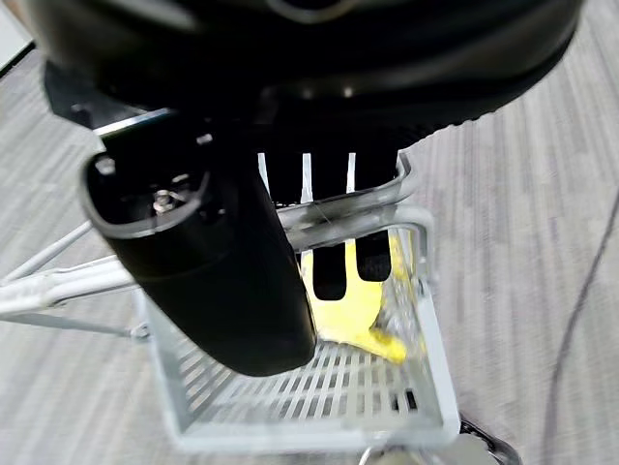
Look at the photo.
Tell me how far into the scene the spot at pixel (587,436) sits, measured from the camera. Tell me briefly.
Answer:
Depth: 461 mm.
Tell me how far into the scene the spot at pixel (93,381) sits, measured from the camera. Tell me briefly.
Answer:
Depth: 798 mm.
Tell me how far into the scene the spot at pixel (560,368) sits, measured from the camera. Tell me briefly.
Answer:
Depth: 519 mm.
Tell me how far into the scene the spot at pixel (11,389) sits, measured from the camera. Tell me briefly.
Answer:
Depth: 877 mm.
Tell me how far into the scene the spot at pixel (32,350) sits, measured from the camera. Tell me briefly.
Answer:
Depth: 938 mm.
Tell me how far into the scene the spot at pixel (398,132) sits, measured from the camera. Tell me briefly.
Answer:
Depth: 63 mm.
